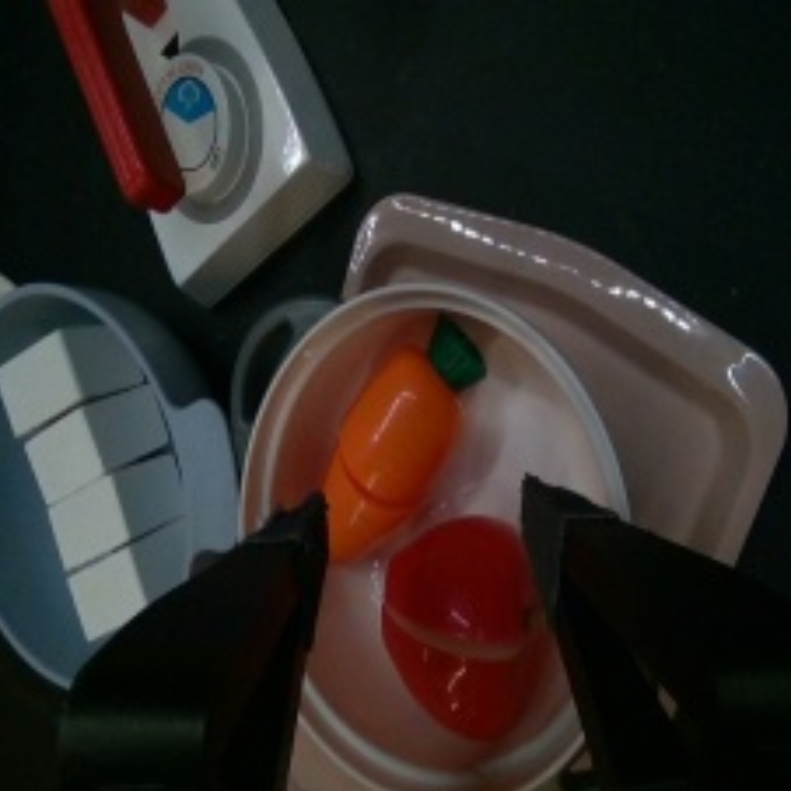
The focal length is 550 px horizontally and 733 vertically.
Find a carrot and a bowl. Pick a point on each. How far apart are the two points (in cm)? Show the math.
Carrot: pixel (404, 425), depth ≈ 18.5 cm
Bowl: pixel (530, 411), depth ≈ 20.1 cm
Difference across the image ≈ 4.6 cm
Depth difference = 20.1 − 18.5 = 1.6 cm
Distance = √(difference across the image² + depth difference²) = √(4.6² + 1.6²) = 4.9 cm
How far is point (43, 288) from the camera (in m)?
0.20
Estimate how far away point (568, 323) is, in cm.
19.5
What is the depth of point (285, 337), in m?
0.18
